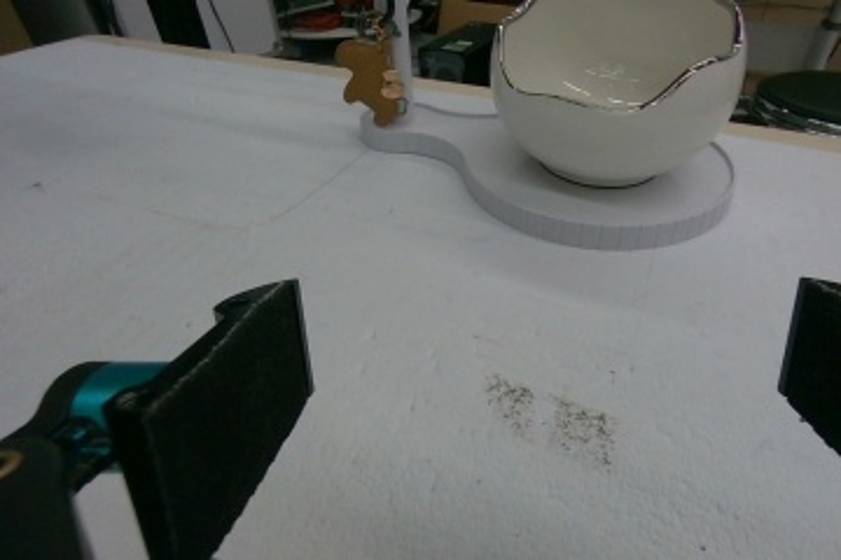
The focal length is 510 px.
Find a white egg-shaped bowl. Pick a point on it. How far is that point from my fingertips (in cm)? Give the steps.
Where the fingertips would meet: pixel (530, 318), depth ~ 11.2 cm
White egg-shaped bowl: pixel (620, 71), depth ~ 32.0 cm
Forward = object depth - fingertip depth = 32.0 - 11.2 = 20.8 cm
Right of the fingertips ~ 7.4 cm
Down from the fingertips ~ -14.1 cm
Distance = sqrt(forward**2 + right**2 + down**2) = sqrt(20.8**2 + 7.4**2 + (-14.1)**2) = 26.2 cm
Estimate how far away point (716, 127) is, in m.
0.258
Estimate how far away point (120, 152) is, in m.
0.351
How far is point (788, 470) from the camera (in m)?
0.171
